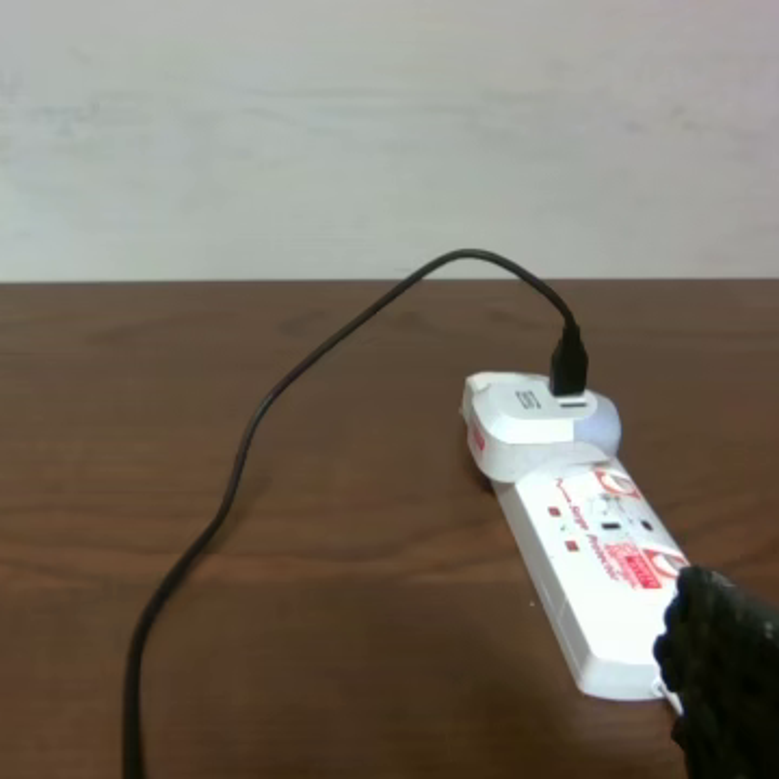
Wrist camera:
State the lateral offset of the white adapter with respect to the gripper tips. In metres, please. Reply in plain English.
Answer: Should be 0.128 m to the right.
What's the forward offset of the white adapter from the fingertips along the tool axis? In metres, please. Reply in plain English.
Answer: 0.176 m forward.
